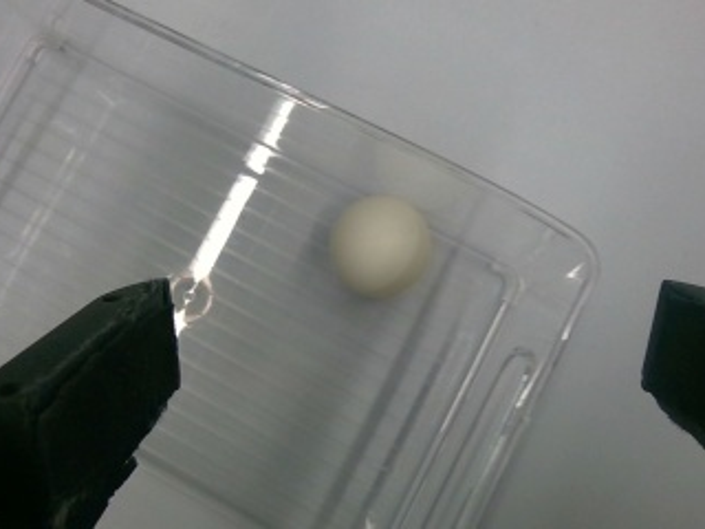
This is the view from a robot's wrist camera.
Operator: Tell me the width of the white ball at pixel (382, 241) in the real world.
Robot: 4 centimeters
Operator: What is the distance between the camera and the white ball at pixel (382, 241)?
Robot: 18 centimeters
